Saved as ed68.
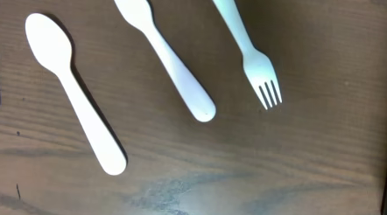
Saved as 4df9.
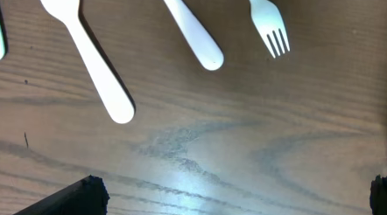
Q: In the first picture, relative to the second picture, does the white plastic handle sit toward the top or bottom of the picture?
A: bottom
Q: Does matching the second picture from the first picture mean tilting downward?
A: yes
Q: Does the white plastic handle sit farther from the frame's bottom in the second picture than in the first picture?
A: yes
